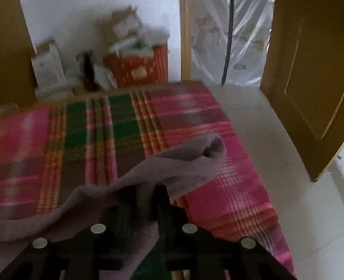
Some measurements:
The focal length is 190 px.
3D dist the dark bottle at pixel [88, 72] to the red bag at pixel [137, 67]: 41 centimeters
distance from camera to the red bag at pixel [137, 67]: 86 centimeters
camera-to-dark bottle at pixel [88, 72] distance: 105 centimeters
distance from the surface at [234, 185] to the surface at [271, 161]: 106 centimeters
the surface at [98, 88] range from camera: 106 centimeters
the surface at [155, 77] distance from viewpoint: 94 centimeters
